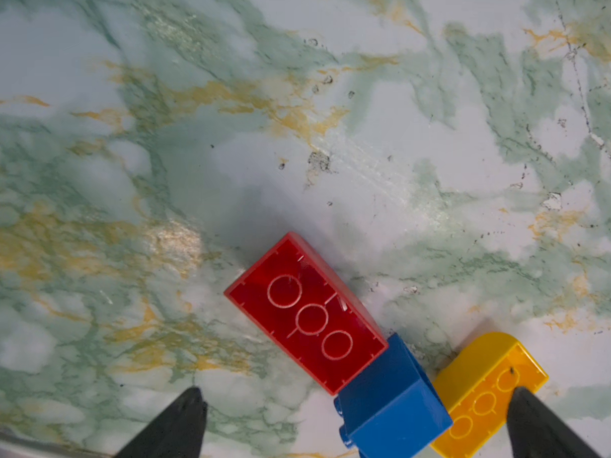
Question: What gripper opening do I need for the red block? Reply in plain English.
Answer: roughly 1.4 in

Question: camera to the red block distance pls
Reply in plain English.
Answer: The depth is 5.2 in.

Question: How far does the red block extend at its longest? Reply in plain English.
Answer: Probably 2.5 in.

